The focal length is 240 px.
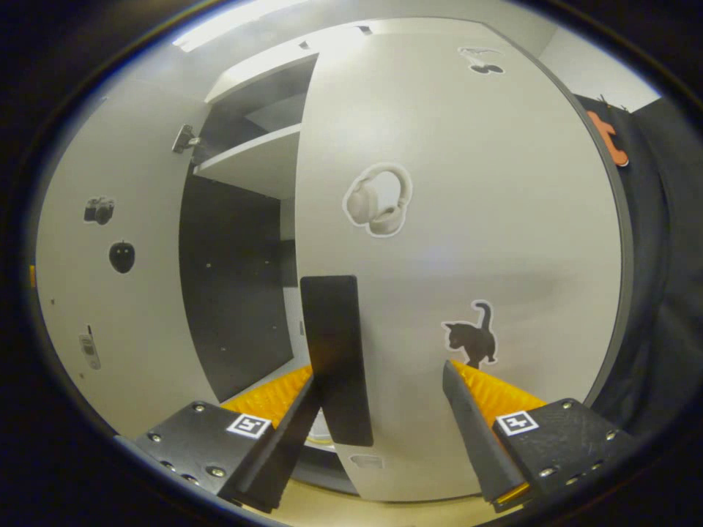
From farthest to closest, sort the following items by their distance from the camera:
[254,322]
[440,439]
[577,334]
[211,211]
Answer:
[254,322]
[211,211]
[440,439]
[577,334]

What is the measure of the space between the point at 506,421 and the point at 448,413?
4.01 inches

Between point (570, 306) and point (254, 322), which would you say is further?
point (254, 322)

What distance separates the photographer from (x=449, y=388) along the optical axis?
119 millimetres

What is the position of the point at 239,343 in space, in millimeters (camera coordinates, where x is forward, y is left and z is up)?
(372, 210, -161)

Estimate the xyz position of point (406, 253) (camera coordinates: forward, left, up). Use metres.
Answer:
(0.136, -0.032, 0.007)

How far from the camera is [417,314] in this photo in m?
0.136

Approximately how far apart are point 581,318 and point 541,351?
0.043 m

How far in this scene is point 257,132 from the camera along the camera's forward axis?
40.7 cm

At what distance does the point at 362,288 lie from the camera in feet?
0.469

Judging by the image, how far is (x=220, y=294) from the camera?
0.351m

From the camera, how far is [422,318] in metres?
0.135

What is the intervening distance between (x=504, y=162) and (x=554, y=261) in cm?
8.2

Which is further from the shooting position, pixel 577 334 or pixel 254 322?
pixel 254 322

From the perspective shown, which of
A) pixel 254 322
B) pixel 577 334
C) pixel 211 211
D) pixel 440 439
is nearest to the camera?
pixel 577 334

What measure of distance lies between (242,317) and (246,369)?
11.6 centimetres

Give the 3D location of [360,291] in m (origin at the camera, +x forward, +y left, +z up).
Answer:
(0.143, -0.005, -0.020)

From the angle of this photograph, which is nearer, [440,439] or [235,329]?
[440,439]

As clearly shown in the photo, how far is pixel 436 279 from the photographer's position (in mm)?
132

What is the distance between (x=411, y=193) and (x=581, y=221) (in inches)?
5.00

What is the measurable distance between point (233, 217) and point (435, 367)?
40.9cm

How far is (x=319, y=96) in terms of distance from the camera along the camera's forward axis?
148 mm

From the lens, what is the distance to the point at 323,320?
113 millimetres
